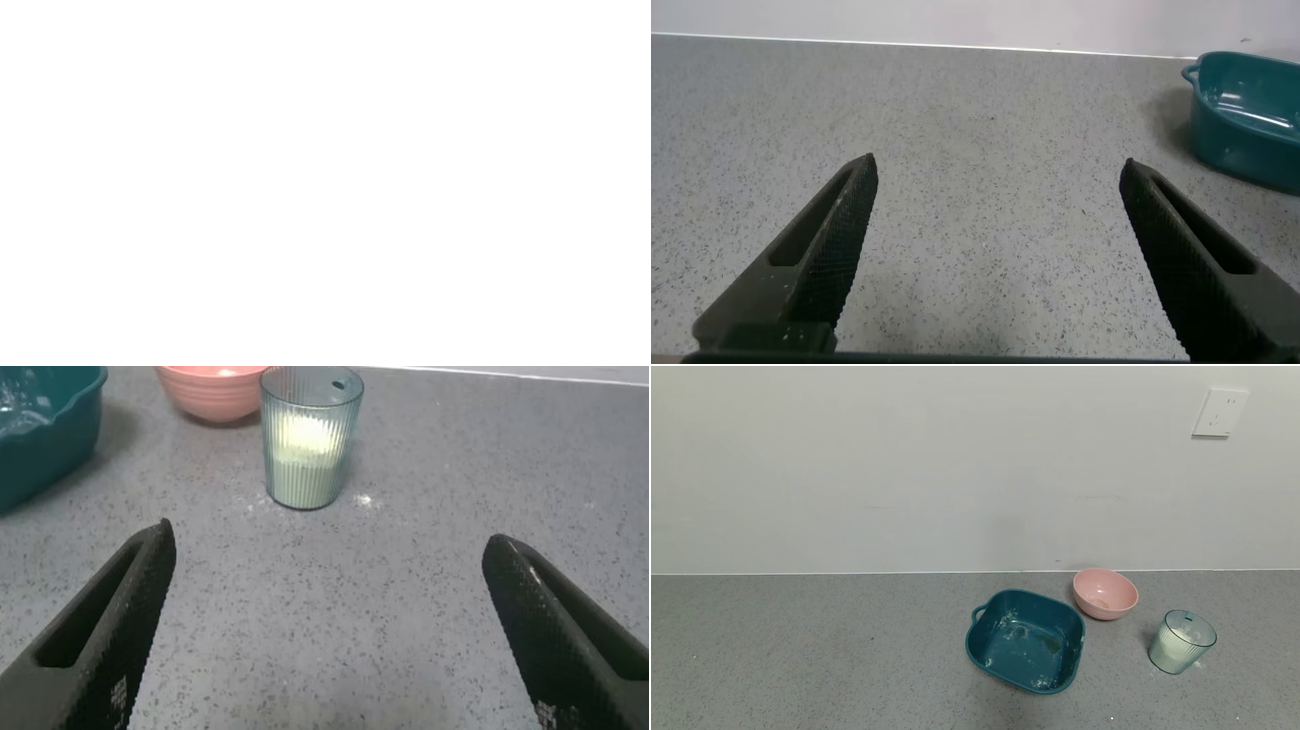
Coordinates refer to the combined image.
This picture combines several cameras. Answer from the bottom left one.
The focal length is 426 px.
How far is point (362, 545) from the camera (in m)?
0.370
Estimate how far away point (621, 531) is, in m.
0.398
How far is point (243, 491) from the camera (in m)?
0.410
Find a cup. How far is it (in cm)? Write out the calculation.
Position in the image: (310, 434)
Endpoints: (263, 435), (353, 435)
Span in the image = 353 - 263 = 90 px
Real span ≈ 7.4 cm
Distance from the camera = focal length · real span / span in the image = 426 · 7.4 / 90 = 35.0 cm
